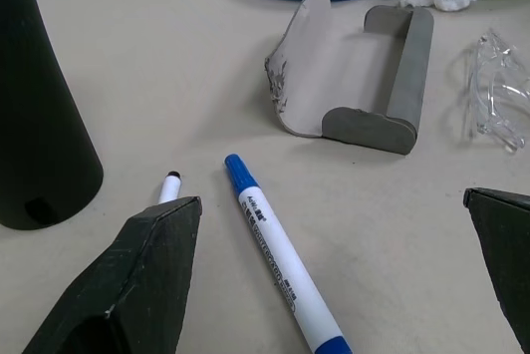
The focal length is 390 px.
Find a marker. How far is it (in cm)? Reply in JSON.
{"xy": [324, 335], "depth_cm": 12.7}
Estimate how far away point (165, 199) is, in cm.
17.6
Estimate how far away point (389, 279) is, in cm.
15.2
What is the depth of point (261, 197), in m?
0.172
